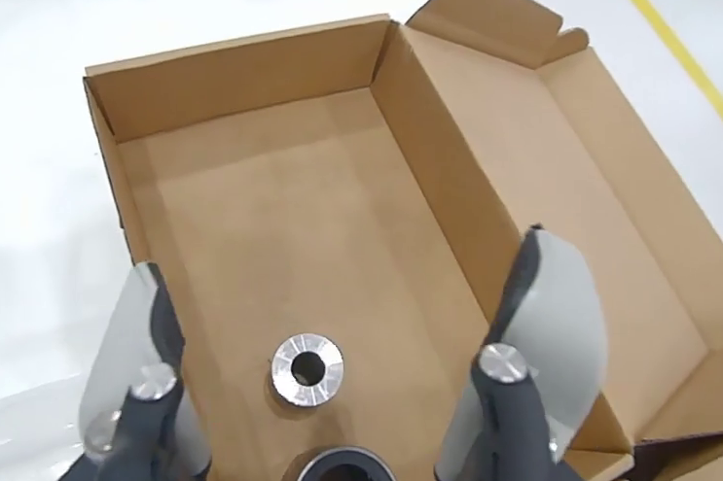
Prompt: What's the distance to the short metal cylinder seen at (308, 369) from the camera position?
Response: 266 millimeters

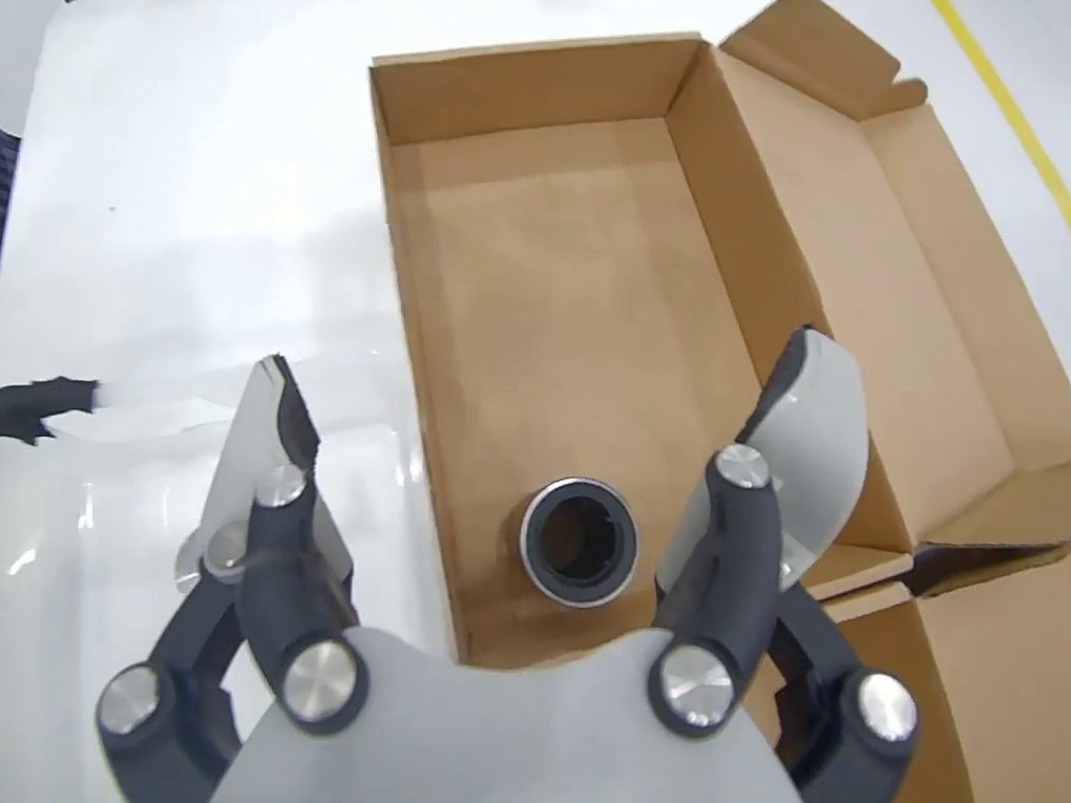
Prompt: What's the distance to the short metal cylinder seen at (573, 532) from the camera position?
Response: 245 millimeters

